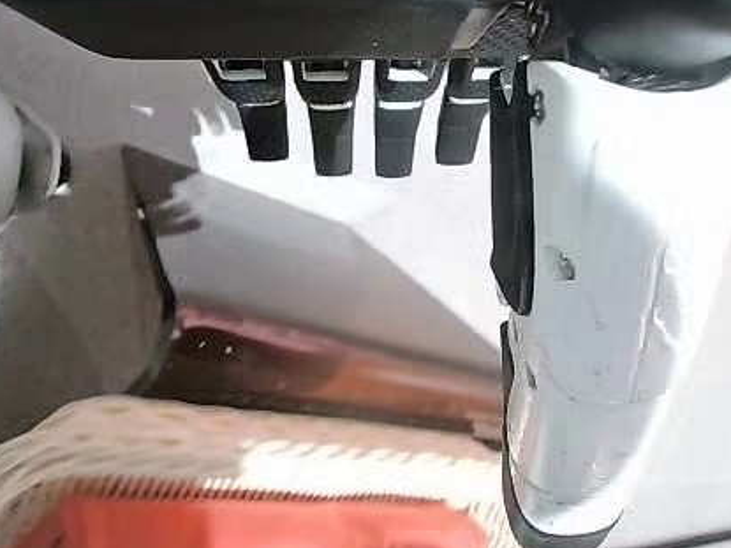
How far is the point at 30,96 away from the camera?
50.8cm

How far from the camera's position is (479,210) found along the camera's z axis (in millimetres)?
854

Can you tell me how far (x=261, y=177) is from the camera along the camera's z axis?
0.651m

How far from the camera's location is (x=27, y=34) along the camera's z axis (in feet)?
1.608

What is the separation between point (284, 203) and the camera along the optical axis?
67.7cm

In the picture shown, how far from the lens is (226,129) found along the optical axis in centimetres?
61.2

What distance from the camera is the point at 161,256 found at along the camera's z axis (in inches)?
12.57
